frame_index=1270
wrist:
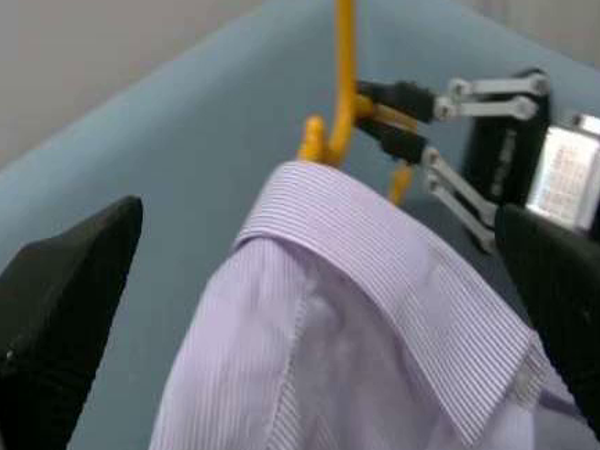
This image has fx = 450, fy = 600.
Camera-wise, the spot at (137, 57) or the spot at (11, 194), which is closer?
the spot at (11, 194)
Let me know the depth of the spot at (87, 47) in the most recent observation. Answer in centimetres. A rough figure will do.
63 centimetres
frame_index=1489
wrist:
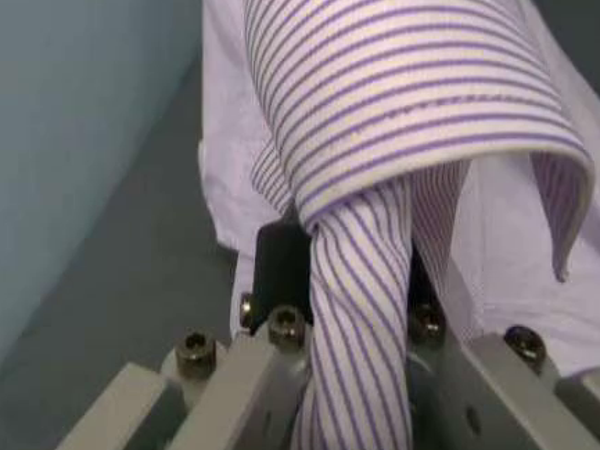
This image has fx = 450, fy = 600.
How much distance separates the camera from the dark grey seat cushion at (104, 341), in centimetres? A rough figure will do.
49 centimetres
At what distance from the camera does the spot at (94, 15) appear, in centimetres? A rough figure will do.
54 centimetres
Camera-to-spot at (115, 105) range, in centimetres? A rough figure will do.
59 centimetres
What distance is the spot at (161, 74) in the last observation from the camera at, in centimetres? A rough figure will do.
64 centimetres
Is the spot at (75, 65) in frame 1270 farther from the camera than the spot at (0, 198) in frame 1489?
yes
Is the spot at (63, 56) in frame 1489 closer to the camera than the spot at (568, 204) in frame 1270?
no
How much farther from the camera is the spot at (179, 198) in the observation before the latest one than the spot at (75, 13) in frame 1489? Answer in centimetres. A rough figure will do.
12 centimetres
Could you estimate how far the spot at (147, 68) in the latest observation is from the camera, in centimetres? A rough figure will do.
62 centimetres
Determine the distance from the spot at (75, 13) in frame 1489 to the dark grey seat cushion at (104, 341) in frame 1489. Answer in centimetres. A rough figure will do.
29 centimetres
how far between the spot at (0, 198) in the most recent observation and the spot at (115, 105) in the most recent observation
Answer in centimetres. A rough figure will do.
17 centimetres
